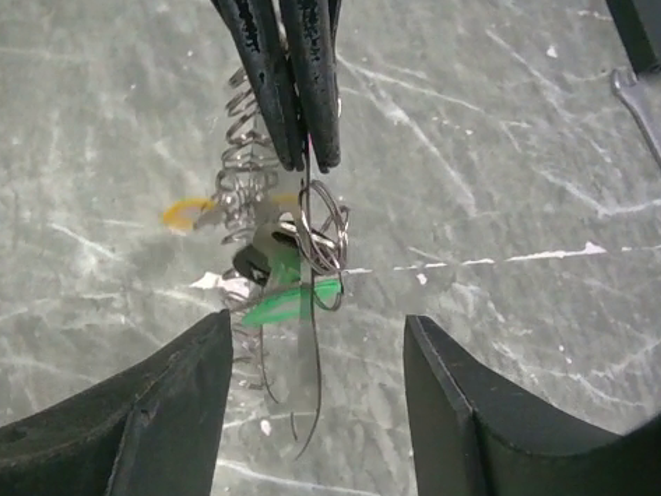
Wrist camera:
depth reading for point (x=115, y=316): 0.324 m
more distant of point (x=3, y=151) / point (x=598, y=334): point (x=598, y=334)
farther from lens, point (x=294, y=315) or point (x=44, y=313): point (x=44, y=313)
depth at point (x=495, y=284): 0.428 m
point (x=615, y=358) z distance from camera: 0.453 m
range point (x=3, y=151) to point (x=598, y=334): 0.415 m
